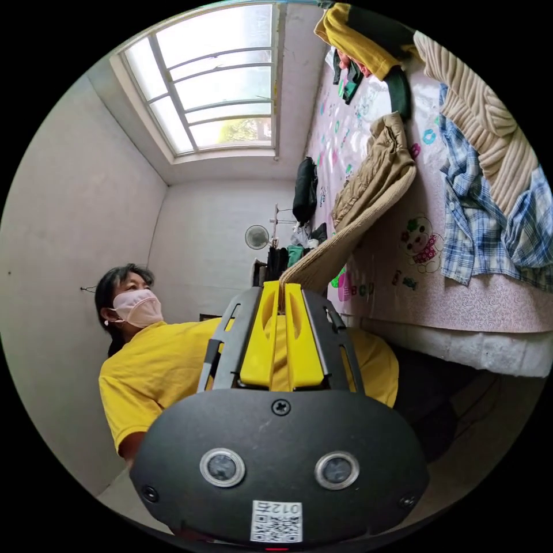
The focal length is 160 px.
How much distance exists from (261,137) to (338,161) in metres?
2.444

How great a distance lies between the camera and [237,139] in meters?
2.305

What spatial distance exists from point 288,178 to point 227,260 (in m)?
2.172

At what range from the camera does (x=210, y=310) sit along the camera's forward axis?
279.5 centimetres

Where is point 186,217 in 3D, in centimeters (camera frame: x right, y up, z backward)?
(-190.7, 136.7, -291.8)

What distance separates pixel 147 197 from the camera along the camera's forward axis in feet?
7.726

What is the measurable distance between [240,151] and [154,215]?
225.3 centimetres

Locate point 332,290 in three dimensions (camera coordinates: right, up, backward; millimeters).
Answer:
(338, -48, -958)

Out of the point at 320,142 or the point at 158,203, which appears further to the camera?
the point at 158,203

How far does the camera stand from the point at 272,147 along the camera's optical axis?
2.415 meters

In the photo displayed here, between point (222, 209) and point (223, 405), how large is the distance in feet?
11.440

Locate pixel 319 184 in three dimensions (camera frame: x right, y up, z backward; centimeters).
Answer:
(43.1, 99.2, -141.8)

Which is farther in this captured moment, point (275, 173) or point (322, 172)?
point (275, 173)

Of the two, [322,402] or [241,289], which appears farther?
[241,289]

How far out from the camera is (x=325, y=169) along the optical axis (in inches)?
47.31

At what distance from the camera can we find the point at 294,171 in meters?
2.852

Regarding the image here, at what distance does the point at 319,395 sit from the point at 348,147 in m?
1.188

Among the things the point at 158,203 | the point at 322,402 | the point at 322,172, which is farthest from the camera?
the point at 158,203

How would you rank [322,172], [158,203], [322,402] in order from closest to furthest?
1. [322,402]
2. [322,172]
3. [158,203]

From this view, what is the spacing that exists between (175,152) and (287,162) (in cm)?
235.0

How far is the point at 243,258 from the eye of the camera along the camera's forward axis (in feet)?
9.535

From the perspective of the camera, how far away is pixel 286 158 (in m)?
2.524

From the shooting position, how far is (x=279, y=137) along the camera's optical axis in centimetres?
207.5
